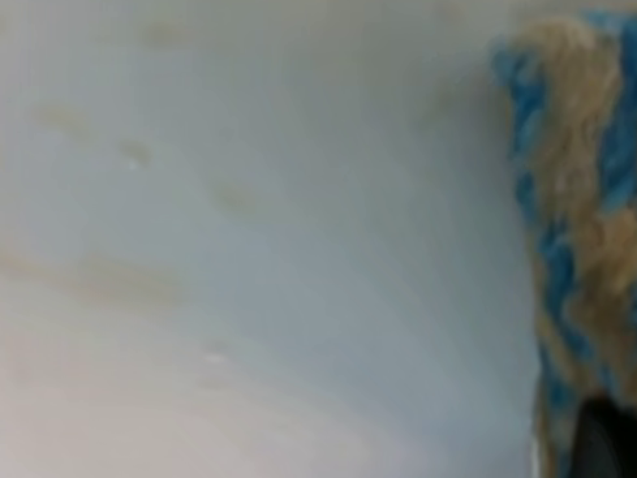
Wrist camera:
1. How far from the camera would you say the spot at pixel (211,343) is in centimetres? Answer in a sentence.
As far as I can tell, the spot at pixel (211,343) is 14.0 cm from the camera.
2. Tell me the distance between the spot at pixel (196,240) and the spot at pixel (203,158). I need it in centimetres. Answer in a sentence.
The vector from the spot at pixel (196,240) to the spot at pixel (203,158) has a length of 1.4 cm.
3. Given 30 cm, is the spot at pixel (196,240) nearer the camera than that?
Yes.
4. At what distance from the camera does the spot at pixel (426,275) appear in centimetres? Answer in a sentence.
Seen from the camera, the spot at pixel (426,275) lies at a depth of 14.0 cm.
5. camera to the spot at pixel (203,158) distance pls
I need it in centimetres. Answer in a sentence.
The depth at the spot at pixel (203,158) is 13.3 cm.
